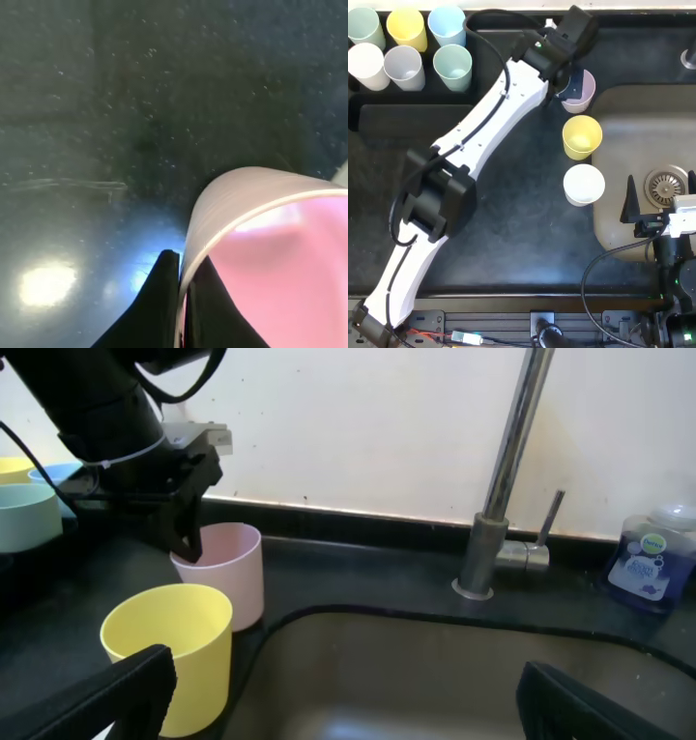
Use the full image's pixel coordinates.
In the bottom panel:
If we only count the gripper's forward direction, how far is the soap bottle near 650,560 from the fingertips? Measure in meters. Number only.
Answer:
0.261
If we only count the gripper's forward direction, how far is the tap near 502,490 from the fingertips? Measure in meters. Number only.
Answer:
0.271
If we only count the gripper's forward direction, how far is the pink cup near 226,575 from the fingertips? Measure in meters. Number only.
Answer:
0.174
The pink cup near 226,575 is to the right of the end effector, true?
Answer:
no
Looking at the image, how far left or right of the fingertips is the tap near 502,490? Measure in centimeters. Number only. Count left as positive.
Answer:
-15.2
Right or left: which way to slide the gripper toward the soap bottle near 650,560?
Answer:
right
